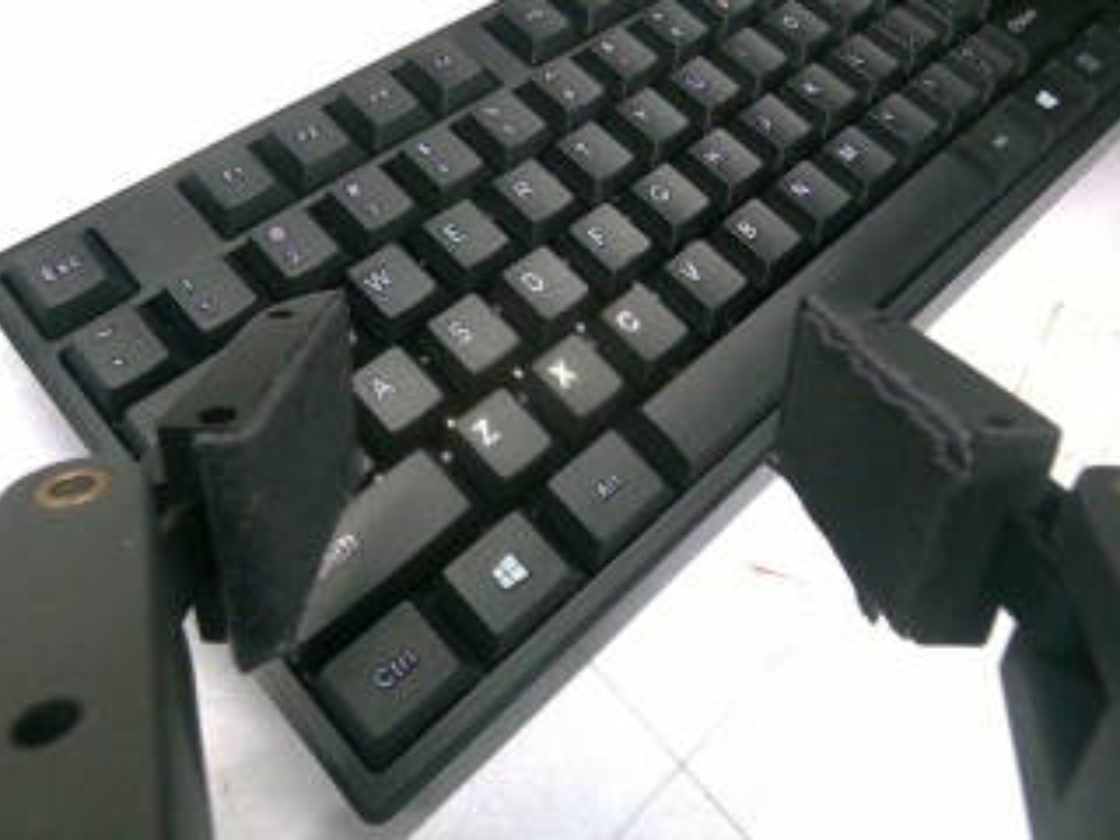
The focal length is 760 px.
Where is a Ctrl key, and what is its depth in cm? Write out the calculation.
Pixel: (390, 684)
Edges: (342, 729), (439, 638)
Span in the image = sqrt((439 - 342)^2 + (729 - 638)^2) = 133 px
Real span: about 2.0 cm
Depth = focal length * real span / span in the image = 760 * 2.0 / 133 = 11.4 cm
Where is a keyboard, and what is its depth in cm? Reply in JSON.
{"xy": [575, 190], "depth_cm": 16.8}
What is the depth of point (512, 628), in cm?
12.4
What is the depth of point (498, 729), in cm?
13.2
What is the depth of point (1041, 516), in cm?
7.5
